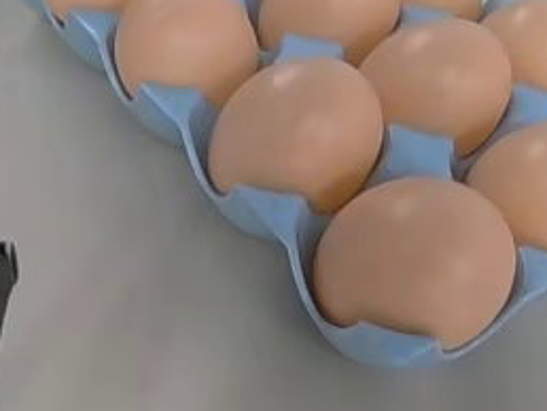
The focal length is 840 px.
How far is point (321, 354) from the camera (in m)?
0.196
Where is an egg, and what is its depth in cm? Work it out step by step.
Location: (416, 257)
Opposite edges: (323, 237), (513, 278)
Apparent size = sqrt((513 - 323)^2 + (278 - 237)^2) = 194 px
True size ≈ 4.2 cm
Depth = focal length * true size / apparent size = 840 * 4.2 / 194 = 18.2 cm
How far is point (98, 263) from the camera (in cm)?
21.3
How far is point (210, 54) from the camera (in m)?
0.234
